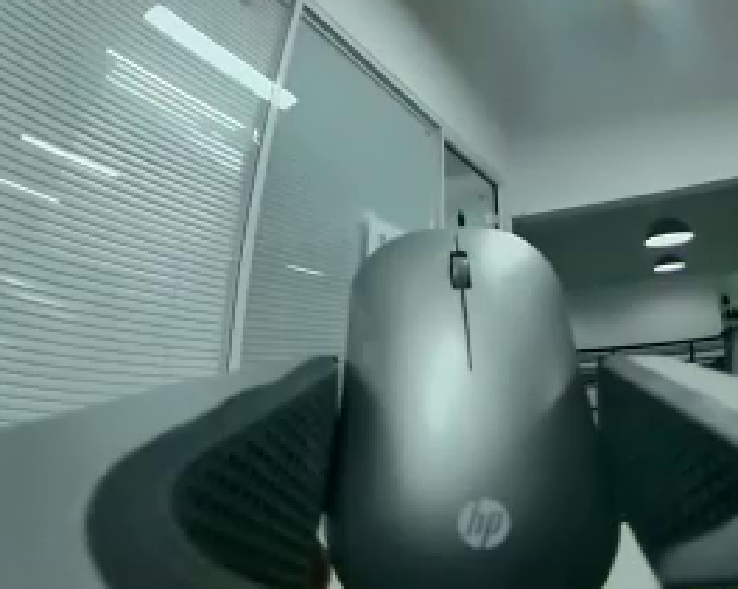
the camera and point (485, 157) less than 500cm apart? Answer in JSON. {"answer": true}
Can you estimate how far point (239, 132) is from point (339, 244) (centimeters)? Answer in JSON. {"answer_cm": 51.9}
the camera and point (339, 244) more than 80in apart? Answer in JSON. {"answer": false}
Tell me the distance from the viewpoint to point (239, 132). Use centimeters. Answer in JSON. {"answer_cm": 114.7}
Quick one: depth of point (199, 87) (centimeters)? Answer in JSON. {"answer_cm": 103.5}
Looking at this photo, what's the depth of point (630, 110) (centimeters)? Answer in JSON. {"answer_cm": 234.6}
